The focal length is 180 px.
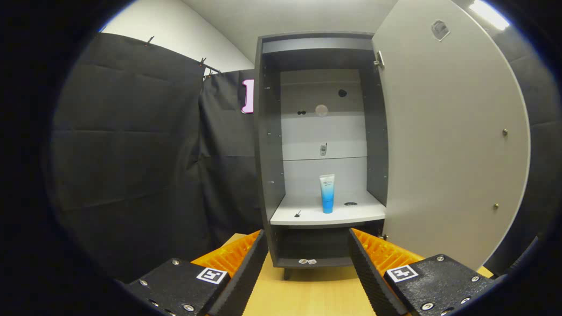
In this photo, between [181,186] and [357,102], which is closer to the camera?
[357,102]

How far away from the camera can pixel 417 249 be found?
0.805ft

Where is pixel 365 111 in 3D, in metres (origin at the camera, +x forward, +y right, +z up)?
(0.587, 0.312, 0.203)

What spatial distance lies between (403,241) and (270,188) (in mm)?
395

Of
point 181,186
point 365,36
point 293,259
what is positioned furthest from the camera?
point 181,186

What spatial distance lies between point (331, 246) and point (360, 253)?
1.895ft

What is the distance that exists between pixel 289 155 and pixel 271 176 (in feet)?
0.604

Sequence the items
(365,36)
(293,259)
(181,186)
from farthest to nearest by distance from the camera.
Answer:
1. (181,186)
2. (293,259)
3. (365,36)

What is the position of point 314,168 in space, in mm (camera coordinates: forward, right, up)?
(662, 128, -45)

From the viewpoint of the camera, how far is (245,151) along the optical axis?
3.448ft

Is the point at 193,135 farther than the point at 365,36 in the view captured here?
Yes

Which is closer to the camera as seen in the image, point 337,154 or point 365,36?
point 365,36

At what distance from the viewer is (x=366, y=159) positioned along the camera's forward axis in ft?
2.043

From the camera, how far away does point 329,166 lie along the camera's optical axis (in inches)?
25.63

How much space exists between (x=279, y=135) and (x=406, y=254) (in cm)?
59.3

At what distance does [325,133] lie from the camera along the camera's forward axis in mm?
649

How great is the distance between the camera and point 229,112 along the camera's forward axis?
109.4 cm

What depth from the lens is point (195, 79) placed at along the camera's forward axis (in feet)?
3.332

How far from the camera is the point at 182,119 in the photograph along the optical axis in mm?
937

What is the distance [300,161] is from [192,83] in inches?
37.90

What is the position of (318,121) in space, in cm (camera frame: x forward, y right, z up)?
(65.4, 14.2, 16.2)

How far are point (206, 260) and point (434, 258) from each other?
14.5 centimetres

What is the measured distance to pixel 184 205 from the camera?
86.9cm
